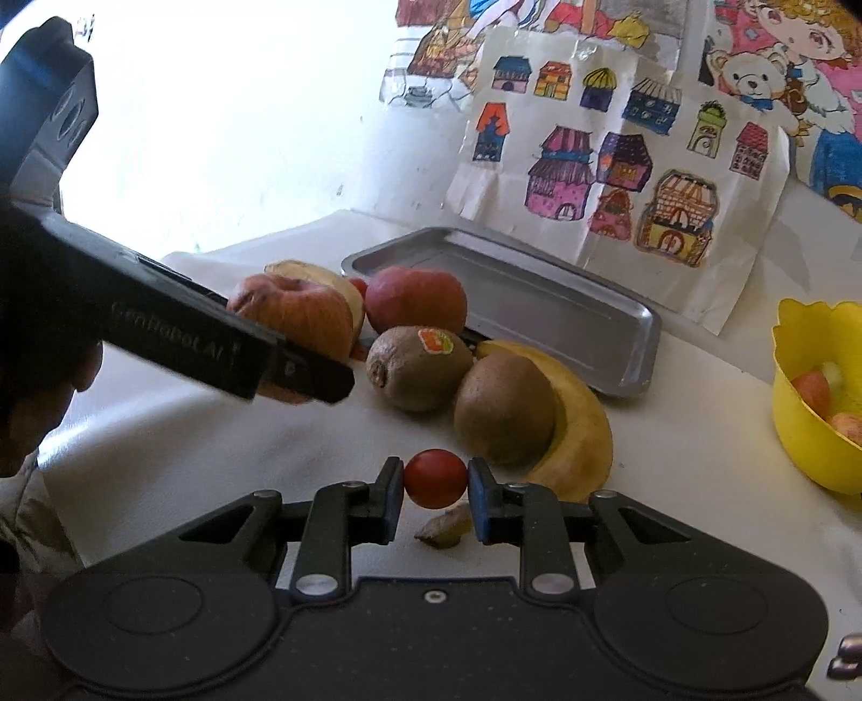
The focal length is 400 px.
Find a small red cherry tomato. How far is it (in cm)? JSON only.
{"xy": [435, 475], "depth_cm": 13.1}
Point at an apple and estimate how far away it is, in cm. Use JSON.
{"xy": [402, 295], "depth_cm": 26.6}
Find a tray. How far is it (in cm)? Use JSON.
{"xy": [597, 327], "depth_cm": 38.5}
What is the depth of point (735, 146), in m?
0.283
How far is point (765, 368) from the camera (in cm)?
35.4
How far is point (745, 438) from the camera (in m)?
0.273
